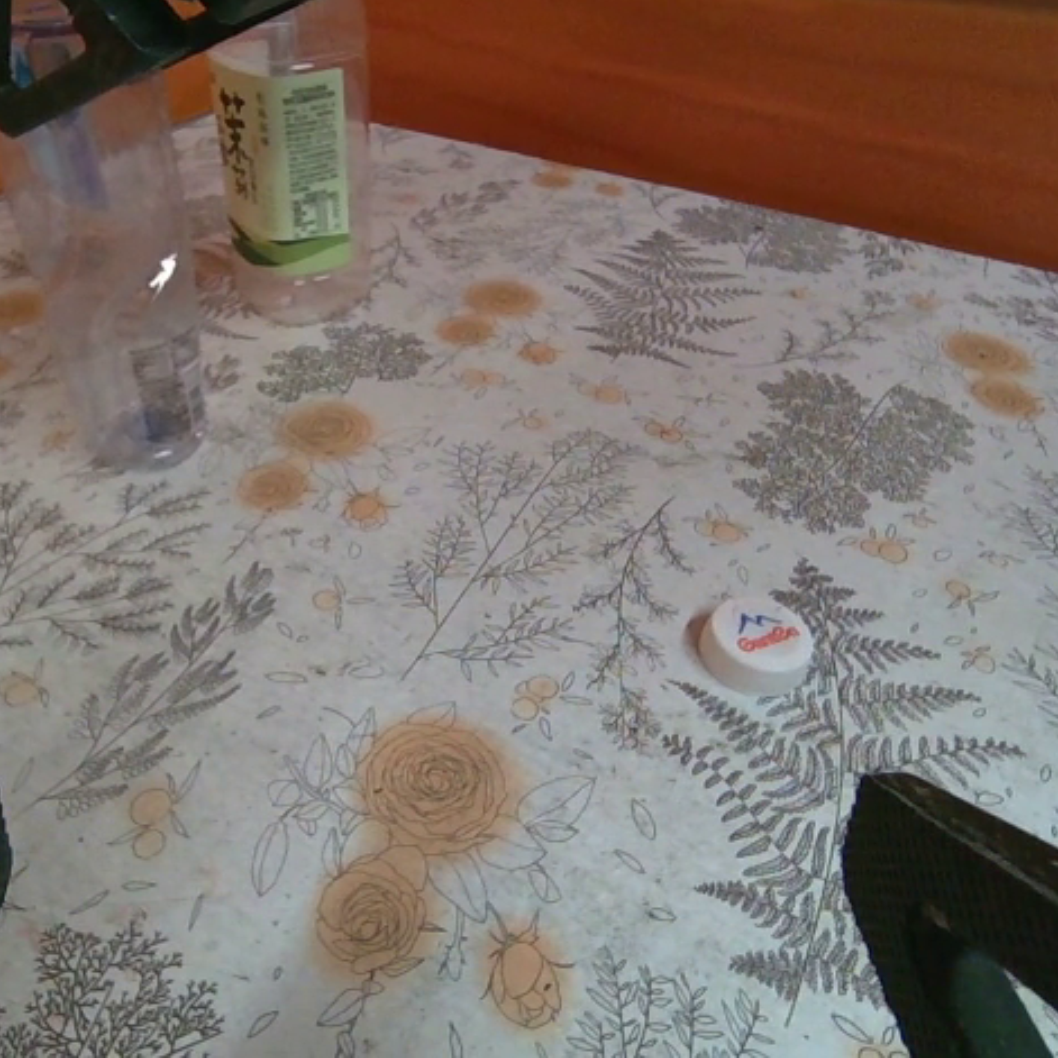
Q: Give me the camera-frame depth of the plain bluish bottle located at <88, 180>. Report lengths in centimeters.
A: about 27.5 cm
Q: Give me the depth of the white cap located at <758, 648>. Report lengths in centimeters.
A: about 26.6 cm
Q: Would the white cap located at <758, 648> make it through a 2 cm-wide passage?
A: no
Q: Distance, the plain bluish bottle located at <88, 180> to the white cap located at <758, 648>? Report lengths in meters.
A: about 0.254 m
